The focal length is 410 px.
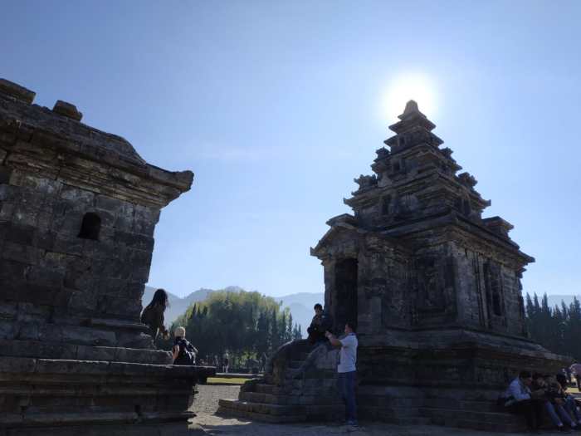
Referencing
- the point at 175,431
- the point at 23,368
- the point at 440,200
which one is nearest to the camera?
the point at 23,368

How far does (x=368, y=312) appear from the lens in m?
14.4

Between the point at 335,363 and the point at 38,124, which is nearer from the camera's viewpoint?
the point at 38,124

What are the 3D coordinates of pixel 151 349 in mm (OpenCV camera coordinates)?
(-1939, 1829, 5762)

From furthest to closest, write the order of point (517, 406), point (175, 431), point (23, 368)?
point (517, 406)
point (175, 431)
point (23, 368)

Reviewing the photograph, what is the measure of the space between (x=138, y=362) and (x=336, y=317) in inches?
465

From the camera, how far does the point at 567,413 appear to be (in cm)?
1075

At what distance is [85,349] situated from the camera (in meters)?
5.08

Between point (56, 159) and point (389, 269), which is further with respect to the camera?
point (389, 269)

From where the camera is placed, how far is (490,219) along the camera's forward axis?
1955cm

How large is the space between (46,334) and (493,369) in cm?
1303

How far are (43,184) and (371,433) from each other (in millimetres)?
8167

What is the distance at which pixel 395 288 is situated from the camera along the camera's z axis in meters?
15.2

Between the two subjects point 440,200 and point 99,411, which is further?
point 440,200

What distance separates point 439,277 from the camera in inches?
593

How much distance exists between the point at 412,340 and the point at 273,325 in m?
48.2

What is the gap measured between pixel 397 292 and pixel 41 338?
40.9 ft

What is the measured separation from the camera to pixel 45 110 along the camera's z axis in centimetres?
617

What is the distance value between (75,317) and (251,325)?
5470 cm

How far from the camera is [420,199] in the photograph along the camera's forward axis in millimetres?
17719

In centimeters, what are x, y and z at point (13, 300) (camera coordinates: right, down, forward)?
(-340, 101, 508)

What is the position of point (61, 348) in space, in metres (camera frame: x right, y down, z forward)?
(-2.73, 1.56, 4.94)

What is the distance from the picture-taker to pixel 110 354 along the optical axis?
5.22 metres
